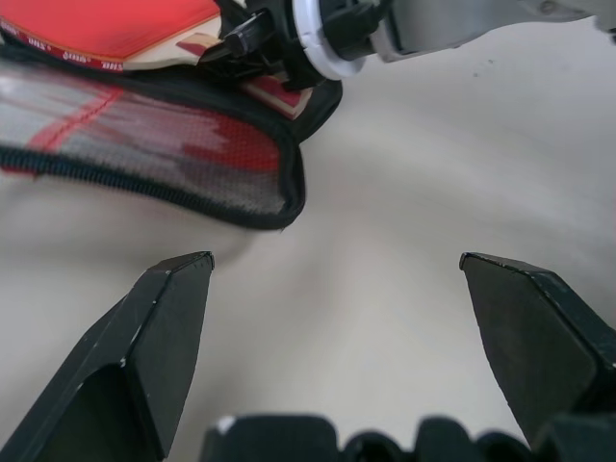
Check whether the distance from the camera to the surface at x=126, y=74 is below 0.1 metres.
(A) Yes
(B) No
(B) No

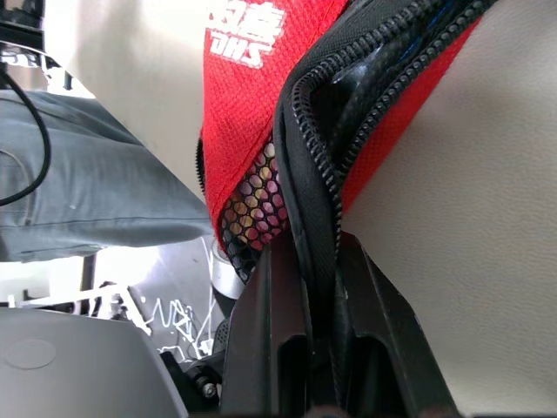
Check whether the distance from the camera to the surface at x=479, y=228 is below 0.17 metres.
(A) Yes
(B) No
(A) Yes

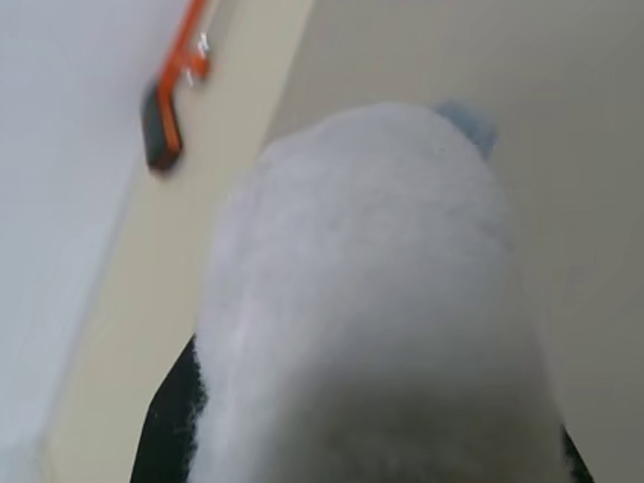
Check whether the distance from the camera to the surface at x=74, y=405 is below 0.4 metres.
(A) Yes
(B) No
(B) No

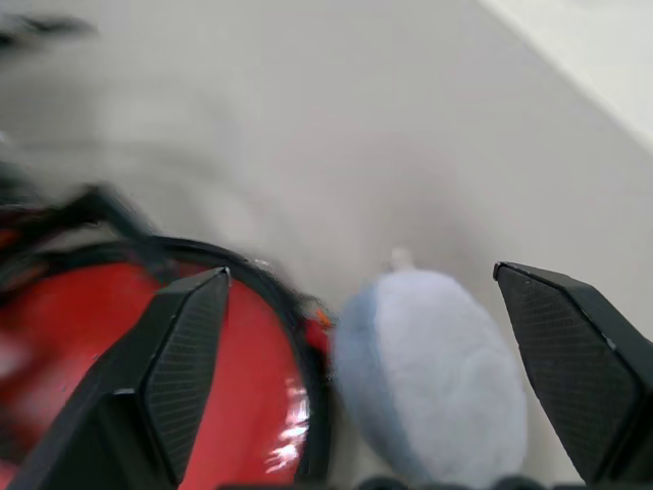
Check whether the distance from the camera to the surface at x=141, y=321 is below 0.1 metres.
(A) Yes
(B) No
(A) Yes

